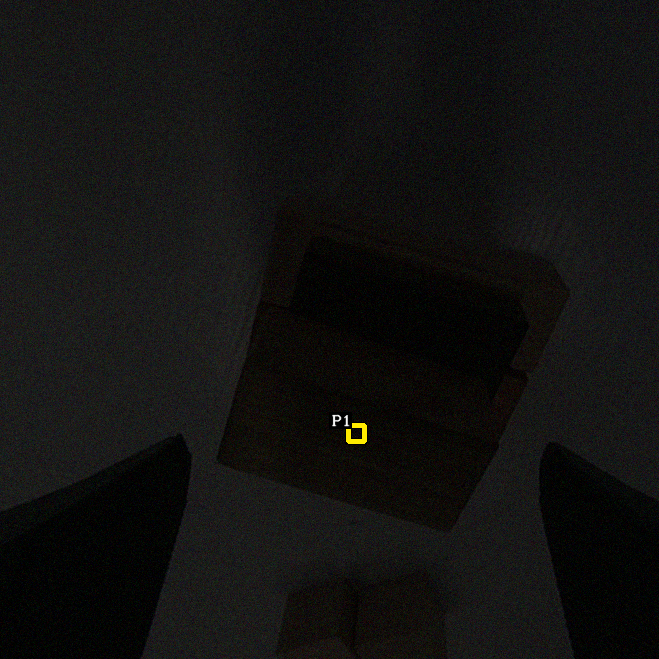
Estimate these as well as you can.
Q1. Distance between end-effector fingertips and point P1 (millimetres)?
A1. Approximately 19 millimetres

